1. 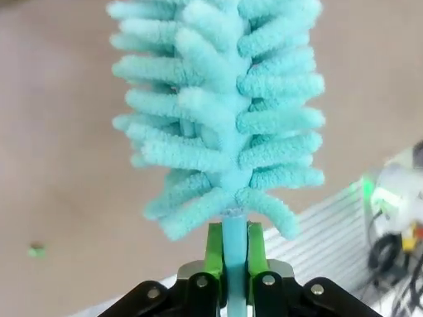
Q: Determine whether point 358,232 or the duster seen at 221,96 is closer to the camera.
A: The duster seen at 221,96.
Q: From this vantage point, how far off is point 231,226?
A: 4.3 inches.
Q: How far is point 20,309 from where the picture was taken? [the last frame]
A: 13.5 inches.
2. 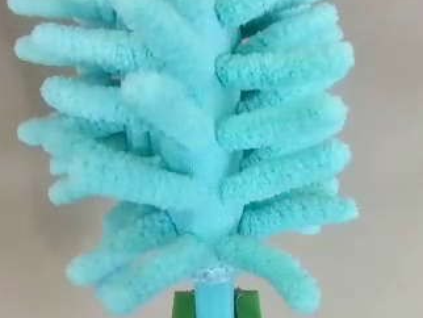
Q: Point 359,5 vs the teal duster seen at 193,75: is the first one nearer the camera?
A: No.
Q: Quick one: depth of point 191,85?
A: 3.6 inches.
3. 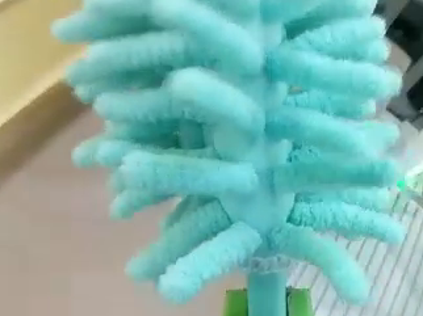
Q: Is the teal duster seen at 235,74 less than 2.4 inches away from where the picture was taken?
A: No.
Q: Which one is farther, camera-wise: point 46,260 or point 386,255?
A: Point 386,255.
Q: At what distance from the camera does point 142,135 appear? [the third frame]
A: 4.0 inches.
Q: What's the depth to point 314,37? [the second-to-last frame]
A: 3.8 inches.
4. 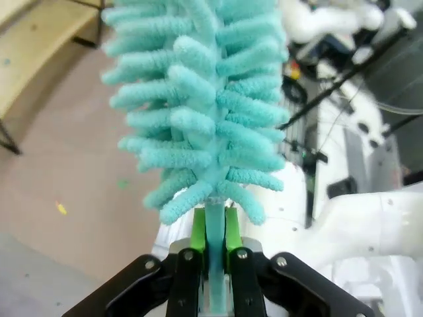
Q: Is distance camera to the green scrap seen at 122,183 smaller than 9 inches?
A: No.
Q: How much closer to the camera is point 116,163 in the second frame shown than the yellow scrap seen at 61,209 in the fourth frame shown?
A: 14.6 inches.
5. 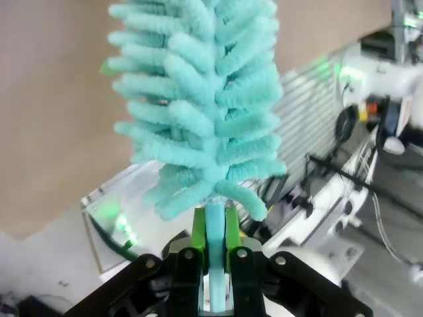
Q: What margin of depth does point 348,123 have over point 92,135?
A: 25.3 inches.
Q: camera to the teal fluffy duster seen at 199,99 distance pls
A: 3.4 inches.
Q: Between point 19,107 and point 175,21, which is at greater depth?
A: Point 19,107.
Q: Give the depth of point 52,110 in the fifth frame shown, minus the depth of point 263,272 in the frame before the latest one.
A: 4.6 inches.
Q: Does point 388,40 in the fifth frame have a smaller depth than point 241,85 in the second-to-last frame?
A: No.
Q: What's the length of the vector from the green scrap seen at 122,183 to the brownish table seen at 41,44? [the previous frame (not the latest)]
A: 16.3 inches.
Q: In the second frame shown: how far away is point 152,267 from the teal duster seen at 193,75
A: 1.6 inches.
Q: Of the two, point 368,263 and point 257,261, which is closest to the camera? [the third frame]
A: Point 257,261.
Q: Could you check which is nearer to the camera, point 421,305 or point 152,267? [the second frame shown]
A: Point 152,267.
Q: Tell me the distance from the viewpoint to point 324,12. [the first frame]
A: 16.5 inches.
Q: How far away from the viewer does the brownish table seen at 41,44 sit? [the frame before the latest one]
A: 15.8 inches.
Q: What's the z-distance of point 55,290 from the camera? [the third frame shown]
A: 23.3 inches.
